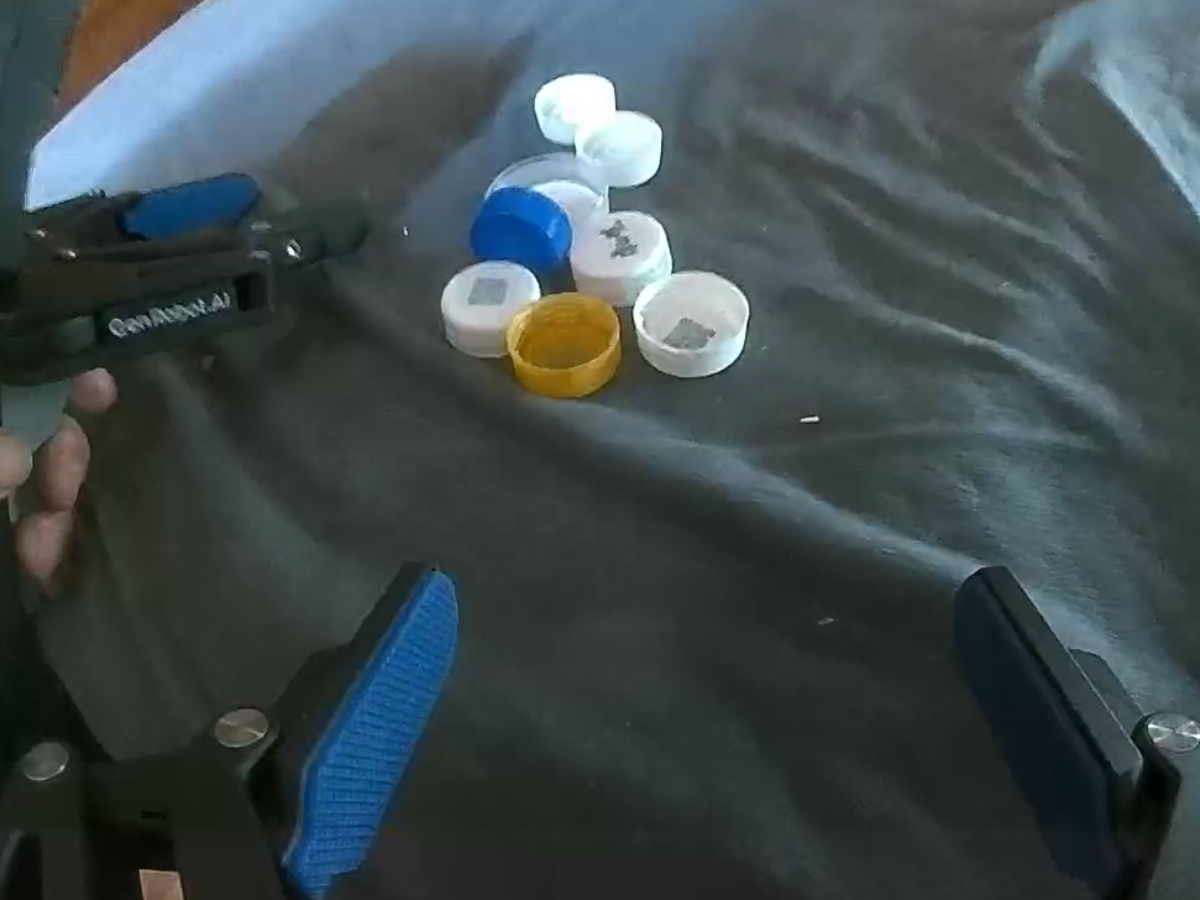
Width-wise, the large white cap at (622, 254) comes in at 3.1 cm.
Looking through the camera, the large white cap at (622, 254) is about 21.8 cm away.
